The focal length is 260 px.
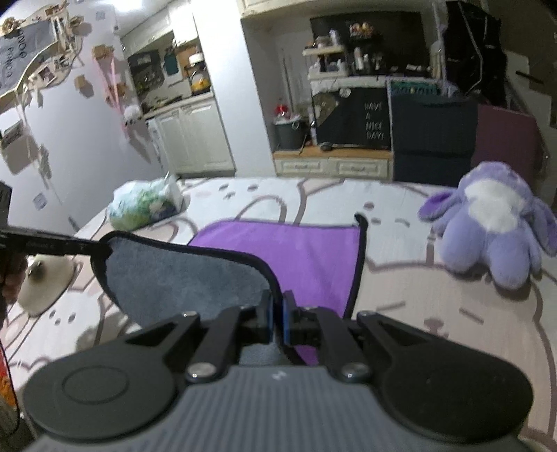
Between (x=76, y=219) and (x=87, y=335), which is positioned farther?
(x=76, y=219)

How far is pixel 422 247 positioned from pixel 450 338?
0.146 m

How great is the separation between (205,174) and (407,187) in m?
2.546

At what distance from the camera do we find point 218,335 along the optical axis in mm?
75

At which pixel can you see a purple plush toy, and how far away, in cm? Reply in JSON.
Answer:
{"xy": [494, 223], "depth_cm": 23.5}

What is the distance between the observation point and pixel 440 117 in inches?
31.16

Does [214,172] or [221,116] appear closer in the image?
[221,116]

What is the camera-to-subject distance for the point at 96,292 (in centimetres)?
38.6

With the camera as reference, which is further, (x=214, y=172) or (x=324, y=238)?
(x=214, y=172)

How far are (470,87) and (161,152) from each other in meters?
3.099

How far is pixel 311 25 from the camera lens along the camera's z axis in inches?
65.72

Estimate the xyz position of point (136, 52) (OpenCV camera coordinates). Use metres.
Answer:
(-1.587, -2.068, 2.029)

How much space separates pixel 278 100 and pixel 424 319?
7.566 feet

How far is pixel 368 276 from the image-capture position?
1.013ft

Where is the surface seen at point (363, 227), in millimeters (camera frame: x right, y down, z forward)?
(129, -13, 381)

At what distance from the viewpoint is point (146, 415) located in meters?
0.037

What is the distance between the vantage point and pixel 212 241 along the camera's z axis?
1.409 feet

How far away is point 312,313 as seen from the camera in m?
0.097
